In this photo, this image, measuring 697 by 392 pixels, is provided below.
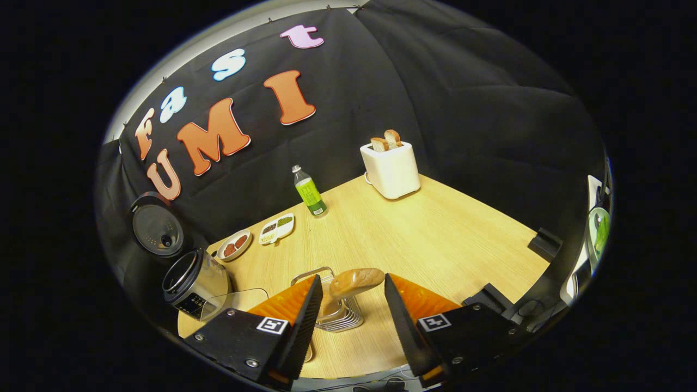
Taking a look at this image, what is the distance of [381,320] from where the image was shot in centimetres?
20.5

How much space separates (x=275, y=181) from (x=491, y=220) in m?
0.833

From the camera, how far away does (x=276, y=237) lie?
0.568 m

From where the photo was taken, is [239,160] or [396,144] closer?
[396,144]

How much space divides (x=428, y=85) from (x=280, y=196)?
926mm

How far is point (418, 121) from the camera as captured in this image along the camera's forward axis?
0.770 m

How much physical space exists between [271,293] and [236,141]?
71.3 cm

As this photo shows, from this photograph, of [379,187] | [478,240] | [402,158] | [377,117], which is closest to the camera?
[478,240]

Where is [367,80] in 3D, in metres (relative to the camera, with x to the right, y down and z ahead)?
(0.084, -0.642, 0.650)

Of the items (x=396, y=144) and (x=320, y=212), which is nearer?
(x=396, y=144)

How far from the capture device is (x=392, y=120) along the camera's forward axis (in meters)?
0.769

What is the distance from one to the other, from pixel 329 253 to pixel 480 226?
0.356 meters

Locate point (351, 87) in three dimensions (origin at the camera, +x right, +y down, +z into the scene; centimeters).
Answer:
(0.7, -58.7, 65.7)

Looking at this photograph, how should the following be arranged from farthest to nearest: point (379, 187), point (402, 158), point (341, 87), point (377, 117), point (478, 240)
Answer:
point (377, 117) → point (341, 87) → point (379, 187) → point (402, 158) → point (478, 240)

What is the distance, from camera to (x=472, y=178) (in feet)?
2.197

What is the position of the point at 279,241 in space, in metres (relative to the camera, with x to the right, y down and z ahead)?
(-0.247, 0.164, 0.559)

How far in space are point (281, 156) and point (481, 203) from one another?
2.557ft

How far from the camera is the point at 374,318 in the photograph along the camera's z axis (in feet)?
0.701

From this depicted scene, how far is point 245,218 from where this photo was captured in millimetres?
805

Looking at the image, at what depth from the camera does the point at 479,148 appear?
21.97 inches

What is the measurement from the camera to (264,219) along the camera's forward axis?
834mm

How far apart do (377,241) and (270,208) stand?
634 mm

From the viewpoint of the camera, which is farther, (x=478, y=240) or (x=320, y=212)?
(x=320, y=212)
